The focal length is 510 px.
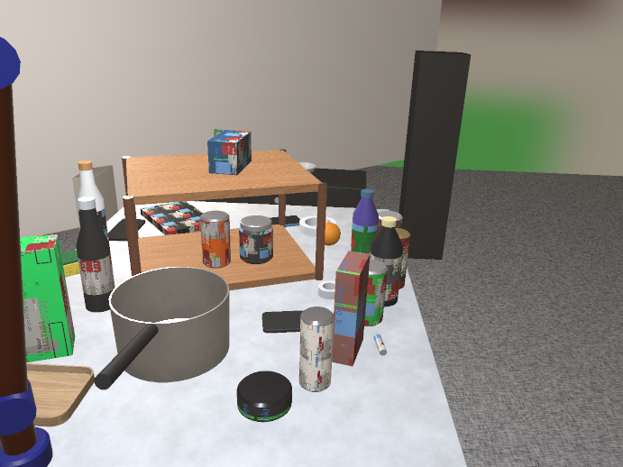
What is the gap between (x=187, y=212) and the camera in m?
1.527

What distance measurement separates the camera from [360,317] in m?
0.902

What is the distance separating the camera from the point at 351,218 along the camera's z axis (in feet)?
5.185

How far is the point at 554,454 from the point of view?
6.188 feet

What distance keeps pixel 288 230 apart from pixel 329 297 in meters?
0.405

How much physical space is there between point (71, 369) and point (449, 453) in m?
0.613

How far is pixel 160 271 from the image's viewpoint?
0.977 m

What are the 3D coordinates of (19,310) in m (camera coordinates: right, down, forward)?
(-0.341, 0.090, 0.606)

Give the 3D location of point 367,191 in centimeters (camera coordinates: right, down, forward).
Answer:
(13.1, -9.8, 120.3)

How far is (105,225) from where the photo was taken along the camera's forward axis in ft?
4.202

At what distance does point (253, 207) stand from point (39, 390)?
0.922 metres

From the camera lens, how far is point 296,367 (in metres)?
0.895

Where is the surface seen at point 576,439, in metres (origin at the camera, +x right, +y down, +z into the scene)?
(1.020, 0.792, 1.959)

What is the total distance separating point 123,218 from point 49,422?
853 millimetres

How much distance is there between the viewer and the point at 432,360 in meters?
0.925

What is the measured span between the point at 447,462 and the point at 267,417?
264mm

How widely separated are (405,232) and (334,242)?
274 mm

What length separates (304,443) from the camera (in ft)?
2.414
